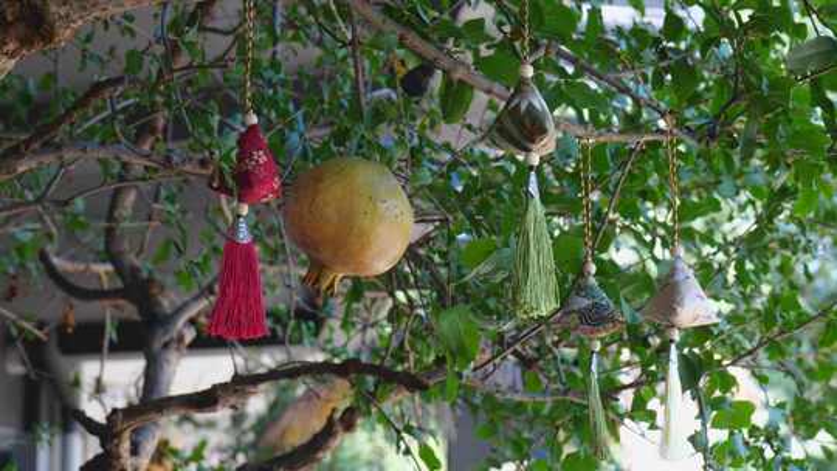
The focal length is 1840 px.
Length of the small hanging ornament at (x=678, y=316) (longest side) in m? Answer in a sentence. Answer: The overall length of the small hanging ornament at (x=678, y=316) works out to 0.23 m.
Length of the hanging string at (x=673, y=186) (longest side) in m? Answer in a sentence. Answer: The overall length of the hanging string at (x=673, y=186) works out to 0.09 m.
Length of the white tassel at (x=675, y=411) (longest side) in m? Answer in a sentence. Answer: The overall length of the white tassel at (x=675, y=411) works out to 0.09 m.
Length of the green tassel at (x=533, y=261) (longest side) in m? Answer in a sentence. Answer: The overall length of the green tassel at (x=533, y=261) works out to 0.09 m.
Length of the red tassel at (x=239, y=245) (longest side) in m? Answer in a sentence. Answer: The overall length of the red tassel at (x=239, y=245) works out to 0.15 m.
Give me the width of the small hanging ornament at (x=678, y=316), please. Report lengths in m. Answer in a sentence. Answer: The estimated width of the small hanging ornament at (x=678, y=316) is 0.05 m.
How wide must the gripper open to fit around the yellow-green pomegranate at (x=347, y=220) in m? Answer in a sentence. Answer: The yellow-green pomegranate at (x=347, y=220) measures 0.08 m across.
